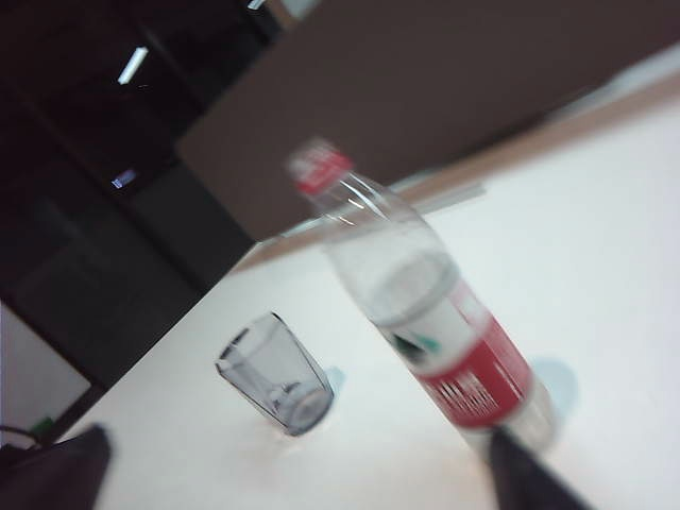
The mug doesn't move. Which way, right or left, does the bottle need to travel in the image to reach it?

left

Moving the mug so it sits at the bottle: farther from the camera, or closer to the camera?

closer

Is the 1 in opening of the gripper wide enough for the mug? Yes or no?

No.

